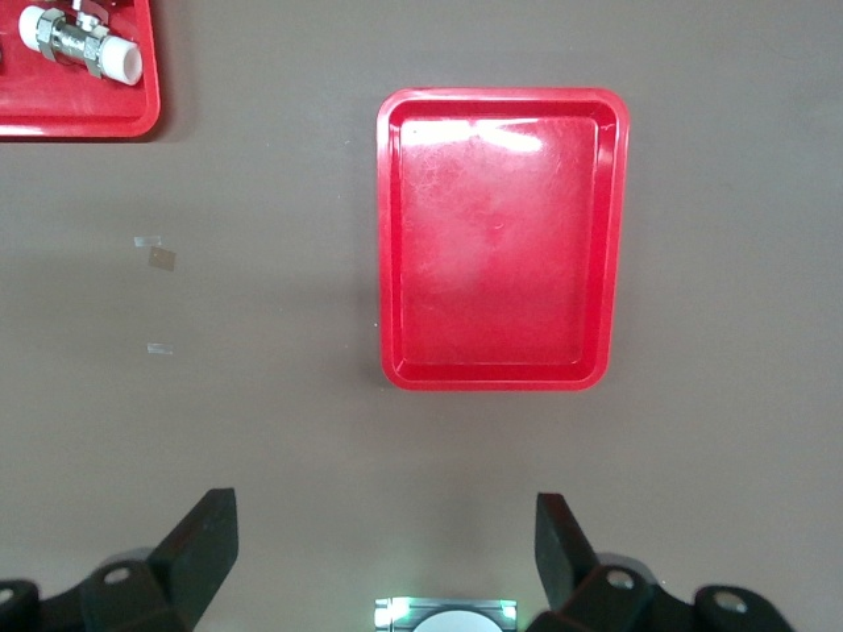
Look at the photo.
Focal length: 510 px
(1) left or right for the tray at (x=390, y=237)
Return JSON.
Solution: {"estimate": "left"}
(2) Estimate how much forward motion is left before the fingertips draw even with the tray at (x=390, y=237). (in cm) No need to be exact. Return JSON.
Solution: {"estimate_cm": 41}
